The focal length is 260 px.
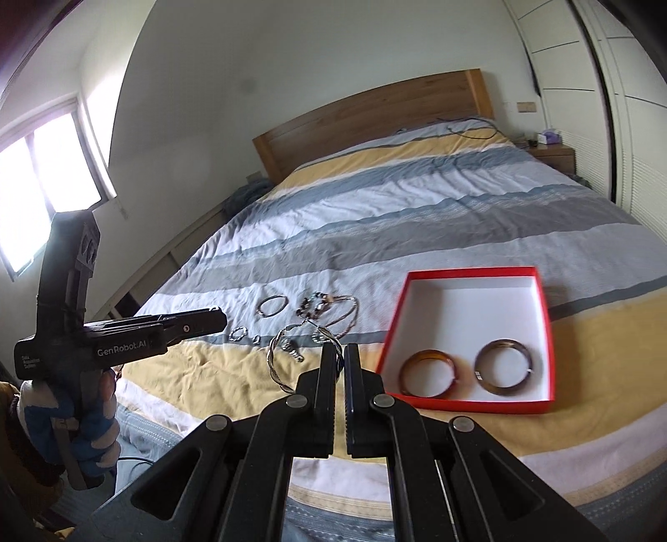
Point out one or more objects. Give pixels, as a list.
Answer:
- silver bangle (292, 359)

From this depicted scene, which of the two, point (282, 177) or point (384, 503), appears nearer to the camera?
point (384, 503)

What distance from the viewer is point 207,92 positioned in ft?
5.273

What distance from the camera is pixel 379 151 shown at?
1355mm

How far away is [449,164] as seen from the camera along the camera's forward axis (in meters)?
0.946

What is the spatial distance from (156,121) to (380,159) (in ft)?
5.673

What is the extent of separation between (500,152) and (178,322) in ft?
4.312

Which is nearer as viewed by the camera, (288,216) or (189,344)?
(189,344)

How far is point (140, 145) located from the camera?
121.9 centimetres

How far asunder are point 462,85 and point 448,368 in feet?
6.112

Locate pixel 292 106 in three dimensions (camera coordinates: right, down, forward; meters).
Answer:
(-0.362, -1.373, 1.628)

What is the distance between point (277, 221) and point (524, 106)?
193.7 centimetres

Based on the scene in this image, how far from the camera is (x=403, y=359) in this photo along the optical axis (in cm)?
31.6

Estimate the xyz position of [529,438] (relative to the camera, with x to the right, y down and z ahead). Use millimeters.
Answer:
(186, 151, 165)

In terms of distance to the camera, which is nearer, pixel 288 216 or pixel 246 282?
pixel 246 282

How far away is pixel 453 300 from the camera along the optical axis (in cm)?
35.9

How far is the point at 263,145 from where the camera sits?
1.835 meters

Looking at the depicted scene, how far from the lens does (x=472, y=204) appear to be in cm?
56.4
